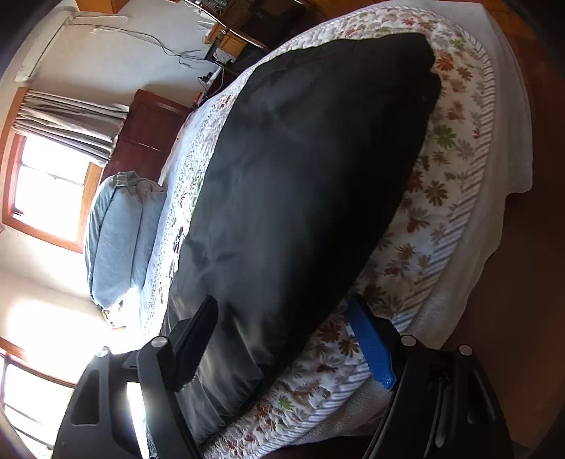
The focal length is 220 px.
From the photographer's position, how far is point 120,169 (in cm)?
143.7

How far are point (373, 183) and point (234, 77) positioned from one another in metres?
1.849

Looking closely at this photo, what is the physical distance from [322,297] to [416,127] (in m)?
0.088

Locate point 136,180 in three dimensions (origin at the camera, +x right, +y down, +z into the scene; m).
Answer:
(-0.891, -0.363, 1.066)

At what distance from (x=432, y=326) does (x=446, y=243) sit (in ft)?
0.136

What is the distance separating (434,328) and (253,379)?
0.097 metres

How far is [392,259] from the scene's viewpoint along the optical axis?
0.101 m

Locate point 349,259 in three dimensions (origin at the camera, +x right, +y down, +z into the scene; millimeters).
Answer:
(29, 8, 90)

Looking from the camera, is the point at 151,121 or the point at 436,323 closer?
the point at 436,323

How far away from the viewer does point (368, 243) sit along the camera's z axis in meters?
0.090

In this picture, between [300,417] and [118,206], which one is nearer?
[300,417]

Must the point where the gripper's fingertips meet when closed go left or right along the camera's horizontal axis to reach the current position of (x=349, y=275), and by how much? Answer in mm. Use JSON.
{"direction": "right", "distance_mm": 29}

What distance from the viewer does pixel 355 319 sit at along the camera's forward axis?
9.8 centimetres

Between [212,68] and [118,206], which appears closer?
[118,206]

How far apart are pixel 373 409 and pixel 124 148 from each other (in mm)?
2114

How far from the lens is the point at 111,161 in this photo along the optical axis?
137.0 cm

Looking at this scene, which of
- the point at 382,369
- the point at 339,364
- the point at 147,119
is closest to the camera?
the point at 382,369

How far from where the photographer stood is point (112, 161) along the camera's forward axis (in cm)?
137.5

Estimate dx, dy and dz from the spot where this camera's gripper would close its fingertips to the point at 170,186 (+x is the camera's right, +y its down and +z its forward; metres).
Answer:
(-0.518, -0.288, 0.758)

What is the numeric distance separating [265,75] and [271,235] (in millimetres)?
132

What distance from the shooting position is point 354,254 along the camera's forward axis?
8.9 centimetres

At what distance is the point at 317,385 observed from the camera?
111 mm

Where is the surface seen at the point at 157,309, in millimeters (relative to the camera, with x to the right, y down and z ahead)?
(-439, 241, 642)

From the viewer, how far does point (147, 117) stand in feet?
4.461

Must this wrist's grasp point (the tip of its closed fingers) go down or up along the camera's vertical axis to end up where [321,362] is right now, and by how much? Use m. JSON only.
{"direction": "down", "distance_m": 0.037}

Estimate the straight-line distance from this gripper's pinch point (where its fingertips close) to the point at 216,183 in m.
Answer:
0.112

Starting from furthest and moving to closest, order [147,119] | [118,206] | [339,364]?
1. [147,119]
2. [118,206]
3. [339,364]
